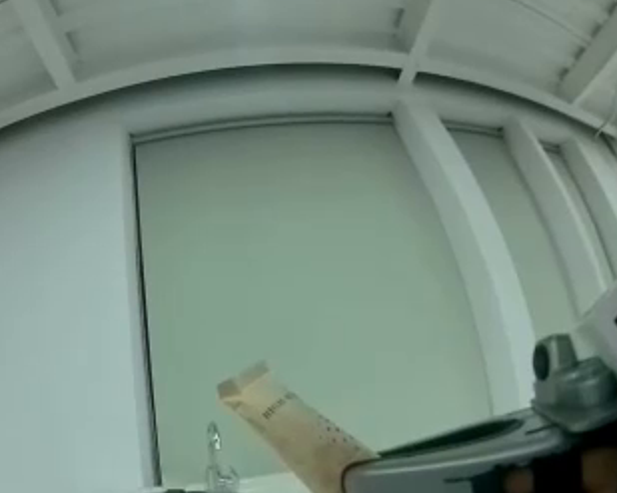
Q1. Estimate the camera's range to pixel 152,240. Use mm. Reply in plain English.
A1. The range from the camera to pixel 152,240 is 1348mm.

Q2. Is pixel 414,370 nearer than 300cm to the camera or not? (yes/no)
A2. Yes.

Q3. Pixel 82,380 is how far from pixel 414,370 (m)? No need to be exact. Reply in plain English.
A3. A string stretched from pixel 414,370 to pixel 82,380 would measure 1.42m.

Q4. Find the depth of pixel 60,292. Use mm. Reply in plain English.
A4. Pixel 60,292 appears at a camera distance of 941mm.

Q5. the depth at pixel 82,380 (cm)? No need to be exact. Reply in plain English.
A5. From the viewpoint of this photo, pixel 82,380 is 79cm away.

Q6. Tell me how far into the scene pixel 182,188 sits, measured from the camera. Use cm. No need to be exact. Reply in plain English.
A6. The camera sees pixel 182,188 at a depth of 154cm.

